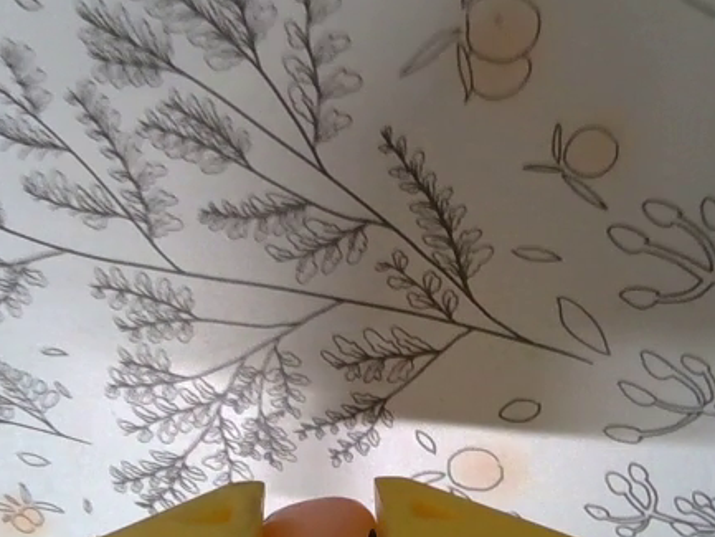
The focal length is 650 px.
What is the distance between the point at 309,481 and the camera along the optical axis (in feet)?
0.382

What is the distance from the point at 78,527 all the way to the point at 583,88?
0.126m

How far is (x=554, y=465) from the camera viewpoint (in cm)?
10.7

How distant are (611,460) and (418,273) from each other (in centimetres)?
4.3

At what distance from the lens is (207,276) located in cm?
10.4

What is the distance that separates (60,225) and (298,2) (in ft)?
0.178

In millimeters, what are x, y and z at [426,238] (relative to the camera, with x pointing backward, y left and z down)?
(-96, -10, -4)

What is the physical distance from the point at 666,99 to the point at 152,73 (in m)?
0.071

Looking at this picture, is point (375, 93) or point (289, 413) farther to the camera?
point (289, 413)

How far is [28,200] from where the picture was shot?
0.104 m

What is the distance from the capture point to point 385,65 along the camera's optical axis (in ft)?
0.289

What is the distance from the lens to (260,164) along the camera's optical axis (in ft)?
0.314

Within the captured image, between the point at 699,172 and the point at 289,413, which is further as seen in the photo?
the point at 289,413

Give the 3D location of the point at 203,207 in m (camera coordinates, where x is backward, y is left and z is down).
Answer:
(-0.100, 0.024, -0.010)

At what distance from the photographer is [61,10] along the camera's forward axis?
92mm

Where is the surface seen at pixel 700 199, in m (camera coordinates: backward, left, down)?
(-0.088, -0.045, -0.009)

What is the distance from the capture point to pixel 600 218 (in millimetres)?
91

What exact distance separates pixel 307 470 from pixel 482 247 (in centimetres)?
5.2

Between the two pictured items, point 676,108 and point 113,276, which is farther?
point 113,276

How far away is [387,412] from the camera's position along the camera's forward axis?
0.108m
